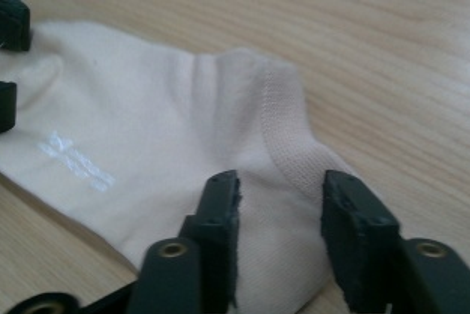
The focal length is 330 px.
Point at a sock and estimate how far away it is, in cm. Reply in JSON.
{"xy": [146, 116], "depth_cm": 12.7}
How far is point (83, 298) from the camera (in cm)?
11.1
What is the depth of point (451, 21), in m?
0.156
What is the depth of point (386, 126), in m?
0.132
